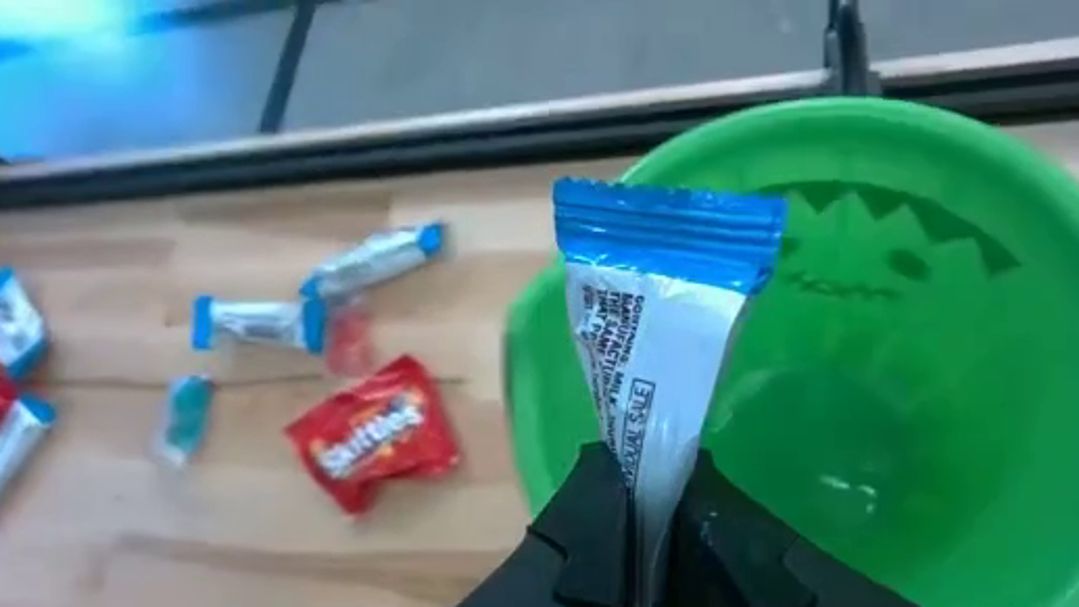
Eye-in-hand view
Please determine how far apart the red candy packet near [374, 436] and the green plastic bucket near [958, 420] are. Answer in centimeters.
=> 27.0cm.
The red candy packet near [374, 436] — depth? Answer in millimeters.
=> 351mm.
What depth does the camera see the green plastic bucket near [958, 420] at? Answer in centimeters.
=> 26.0cm.
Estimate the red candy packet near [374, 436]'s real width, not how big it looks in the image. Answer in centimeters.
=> 7.6cm.
